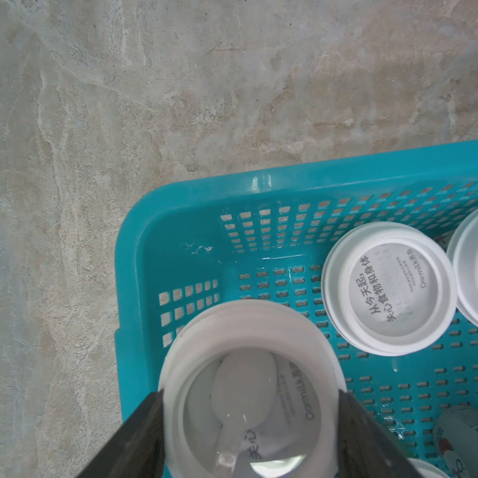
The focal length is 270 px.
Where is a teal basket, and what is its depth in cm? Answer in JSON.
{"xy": [236, 236], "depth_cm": 17.5}
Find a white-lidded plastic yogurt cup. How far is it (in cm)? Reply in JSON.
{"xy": [390, 289], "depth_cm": 15.5}
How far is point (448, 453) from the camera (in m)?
0.195
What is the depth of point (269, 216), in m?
0.150
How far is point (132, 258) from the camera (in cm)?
12.8
